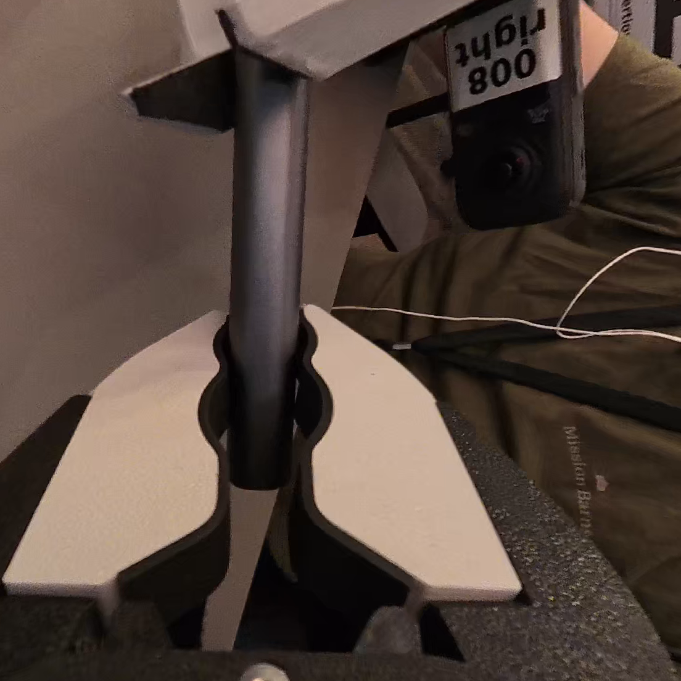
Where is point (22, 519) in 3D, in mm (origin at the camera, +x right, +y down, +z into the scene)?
(-45, 25, 64)

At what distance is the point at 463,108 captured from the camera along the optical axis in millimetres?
205

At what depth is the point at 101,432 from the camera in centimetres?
8.0

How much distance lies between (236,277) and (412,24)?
5.7 centimetres

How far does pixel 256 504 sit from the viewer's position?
318 millimetres

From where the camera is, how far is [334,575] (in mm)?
71

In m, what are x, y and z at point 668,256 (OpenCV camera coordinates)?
(0.226, -0.058, 0.393)

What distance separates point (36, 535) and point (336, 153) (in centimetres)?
34.1

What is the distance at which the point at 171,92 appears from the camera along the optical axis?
0.327ft

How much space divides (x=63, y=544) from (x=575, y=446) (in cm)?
35.3

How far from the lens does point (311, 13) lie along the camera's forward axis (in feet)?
0.260

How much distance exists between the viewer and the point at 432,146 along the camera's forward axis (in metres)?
1.921

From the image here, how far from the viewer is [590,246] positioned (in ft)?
1.374

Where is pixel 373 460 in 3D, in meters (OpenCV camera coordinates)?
(0.005, 0.020, 0.083)

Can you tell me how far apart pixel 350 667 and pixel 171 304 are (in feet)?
0.756

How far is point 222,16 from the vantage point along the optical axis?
7.6 centimetres
